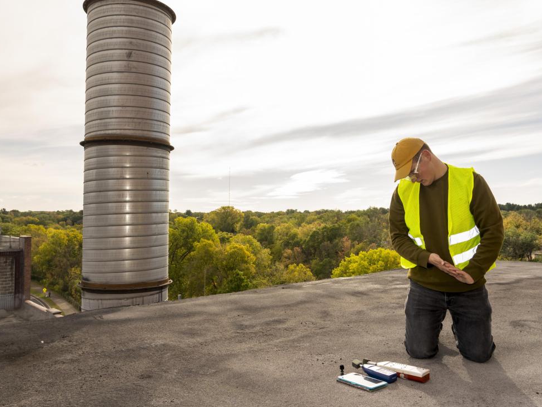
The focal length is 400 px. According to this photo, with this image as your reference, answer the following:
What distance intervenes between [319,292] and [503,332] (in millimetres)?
3781

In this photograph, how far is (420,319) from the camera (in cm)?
448

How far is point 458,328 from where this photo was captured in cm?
454

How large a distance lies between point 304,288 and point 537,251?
44.8 meters

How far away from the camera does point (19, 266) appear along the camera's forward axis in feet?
77.2

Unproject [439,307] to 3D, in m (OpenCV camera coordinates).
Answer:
(1.92, 1.18, 4.51)

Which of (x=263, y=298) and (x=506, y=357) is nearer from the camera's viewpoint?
(x=506, y=357)

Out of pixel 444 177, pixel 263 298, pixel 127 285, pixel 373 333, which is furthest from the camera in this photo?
pixel 127 285

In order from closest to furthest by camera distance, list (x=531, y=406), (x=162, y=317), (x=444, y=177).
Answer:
(x=531, y=406) < (x=444, y=177) < (x=162, y=317)

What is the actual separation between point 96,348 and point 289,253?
222 feet

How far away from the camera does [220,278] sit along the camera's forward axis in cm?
4244

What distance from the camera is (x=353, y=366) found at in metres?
4.09

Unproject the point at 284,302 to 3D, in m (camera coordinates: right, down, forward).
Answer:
(0.26, 1.90, 7.58)

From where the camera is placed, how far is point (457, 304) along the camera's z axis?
175 inches

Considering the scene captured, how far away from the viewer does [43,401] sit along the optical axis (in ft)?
11.4

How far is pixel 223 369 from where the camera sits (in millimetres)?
4151

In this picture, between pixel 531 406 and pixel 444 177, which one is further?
pixel 444 177

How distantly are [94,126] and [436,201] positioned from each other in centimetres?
1197

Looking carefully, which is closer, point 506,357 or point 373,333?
point 506,357

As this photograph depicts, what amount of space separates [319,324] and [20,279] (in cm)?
2368

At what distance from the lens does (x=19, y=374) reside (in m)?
4.07

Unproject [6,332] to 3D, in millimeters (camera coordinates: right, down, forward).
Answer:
(-3765, 1841, 5567)

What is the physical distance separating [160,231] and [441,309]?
10.9m
